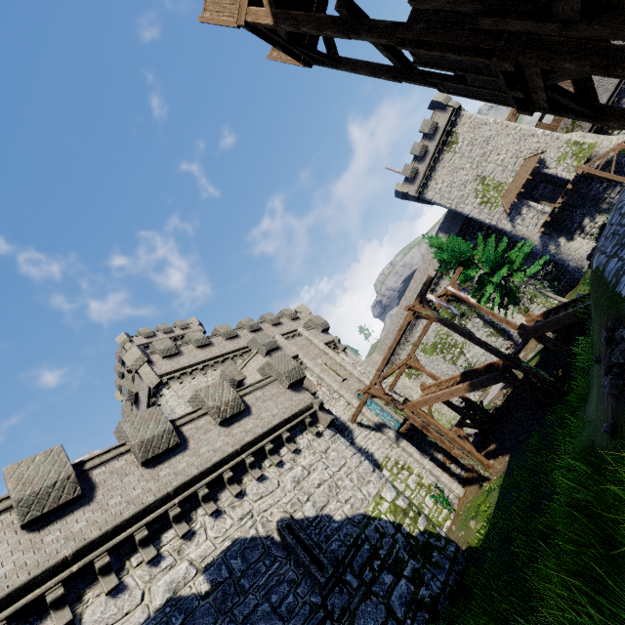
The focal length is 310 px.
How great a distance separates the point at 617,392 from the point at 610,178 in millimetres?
34897

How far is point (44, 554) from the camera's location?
7965 millimetres

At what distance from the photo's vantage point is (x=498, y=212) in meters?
34.9

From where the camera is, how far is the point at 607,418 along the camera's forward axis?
439 centimetres

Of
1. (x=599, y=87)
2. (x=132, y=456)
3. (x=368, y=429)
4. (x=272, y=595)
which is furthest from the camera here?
(x=599, y=87)

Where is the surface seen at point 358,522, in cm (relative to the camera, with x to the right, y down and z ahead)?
(173, 785, 1166)

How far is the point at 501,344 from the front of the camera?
39875mm

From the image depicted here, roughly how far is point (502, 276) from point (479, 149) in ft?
69.9

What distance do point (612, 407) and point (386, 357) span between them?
14743 mm

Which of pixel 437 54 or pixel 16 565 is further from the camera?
pixel 16 565

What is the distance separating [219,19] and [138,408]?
86.0 feet

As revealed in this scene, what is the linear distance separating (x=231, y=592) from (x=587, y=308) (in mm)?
17034

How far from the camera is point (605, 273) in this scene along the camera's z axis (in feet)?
20.2

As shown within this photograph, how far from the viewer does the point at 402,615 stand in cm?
964

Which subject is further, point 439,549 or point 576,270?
point 576,270

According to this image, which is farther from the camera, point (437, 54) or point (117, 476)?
point (117, 476)

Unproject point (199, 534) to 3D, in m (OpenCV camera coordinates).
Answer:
(-3.53, 6.96, 9.79)

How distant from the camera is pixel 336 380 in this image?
81.5 ft

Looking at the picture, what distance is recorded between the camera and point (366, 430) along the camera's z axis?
70.1 ft

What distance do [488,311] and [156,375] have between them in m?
23.7

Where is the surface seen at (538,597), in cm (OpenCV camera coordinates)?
(450, 566, 622)

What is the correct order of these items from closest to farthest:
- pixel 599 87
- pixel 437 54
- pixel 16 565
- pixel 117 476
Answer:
1. pixel 437 54
2. pixel 16 565
3. pixel 117 476
4. pixel 599 87

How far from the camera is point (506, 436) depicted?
58.6ft
